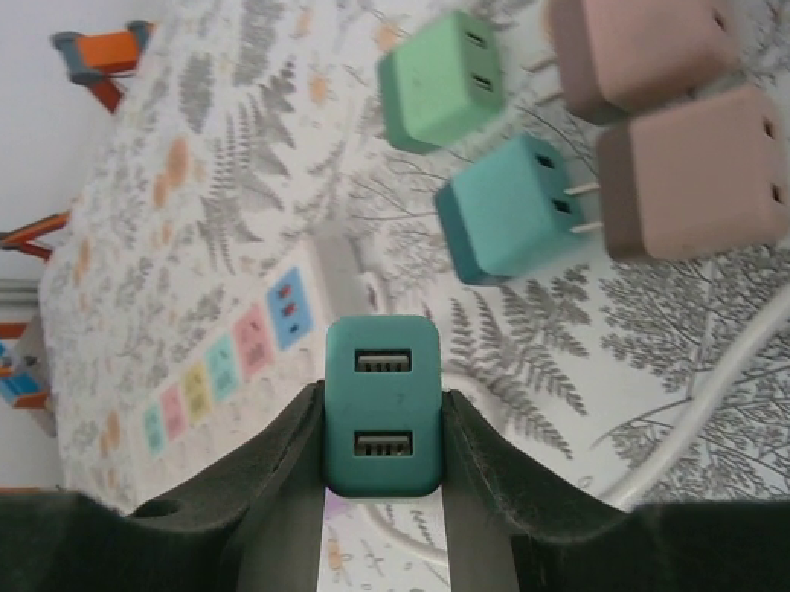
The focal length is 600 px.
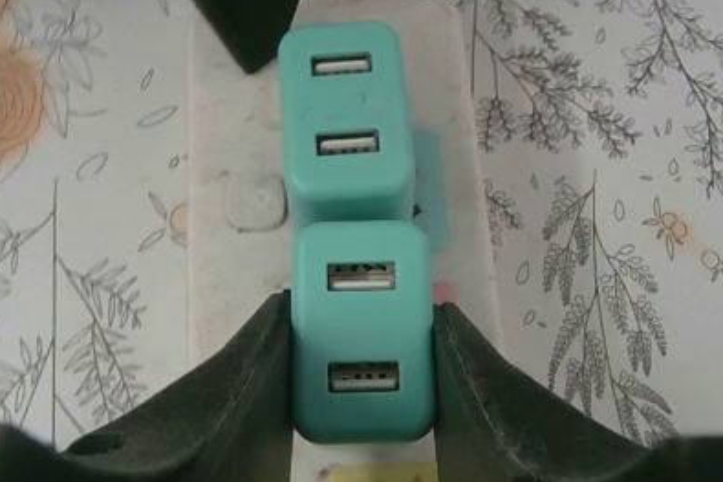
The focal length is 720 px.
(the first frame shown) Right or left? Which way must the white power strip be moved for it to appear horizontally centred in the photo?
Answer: right
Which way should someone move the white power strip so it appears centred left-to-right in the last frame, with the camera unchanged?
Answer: right
